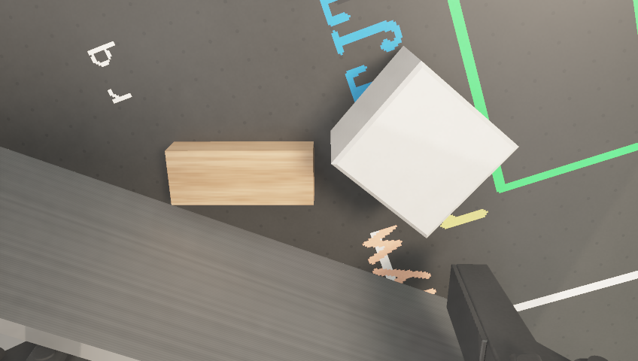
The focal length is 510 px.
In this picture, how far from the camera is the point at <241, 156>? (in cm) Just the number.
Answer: 15.6
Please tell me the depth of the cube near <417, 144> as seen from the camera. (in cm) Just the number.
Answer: 12.8
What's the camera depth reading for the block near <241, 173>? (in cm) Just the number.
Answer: 15.8
